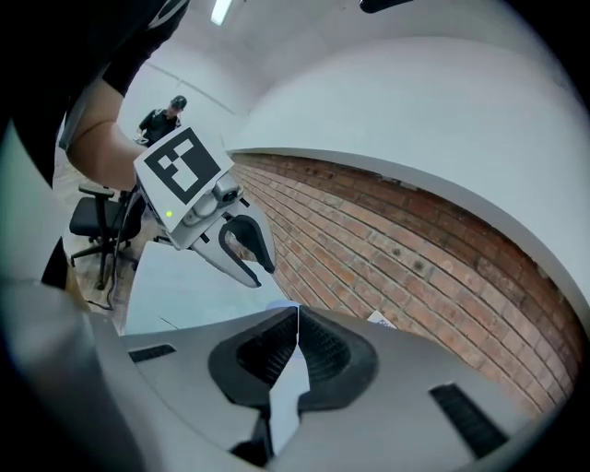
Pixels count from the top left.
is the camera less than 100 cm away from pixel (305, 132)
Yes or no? Yes
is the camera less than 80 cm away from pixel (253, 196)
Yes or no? No
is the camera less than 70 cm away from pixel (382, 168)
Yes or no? Yes
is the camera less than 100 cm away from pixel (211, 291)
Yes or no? Yes
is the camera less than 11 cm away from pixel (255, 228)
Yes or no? No
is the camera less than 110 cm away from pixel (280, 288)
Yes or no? Yes
